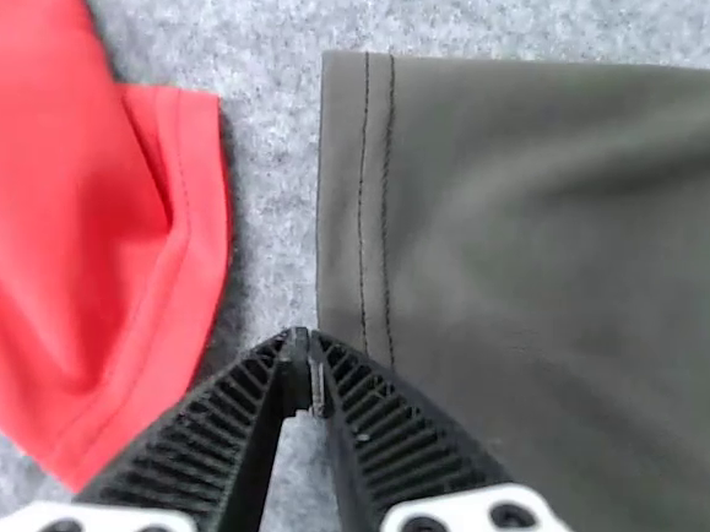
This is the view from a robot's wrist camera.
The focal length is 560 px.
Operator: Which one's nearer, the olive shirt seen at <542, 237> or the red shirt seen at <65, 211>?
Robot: The red shirt
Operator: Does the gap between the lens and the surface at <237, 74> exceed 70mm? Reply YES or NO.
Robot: YES
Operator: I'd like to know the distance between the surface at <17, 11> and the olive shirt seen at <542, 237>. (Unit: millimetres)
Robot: 149mm
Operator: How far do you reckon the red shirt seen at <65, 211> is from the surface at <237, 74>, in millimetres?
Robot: 65mm
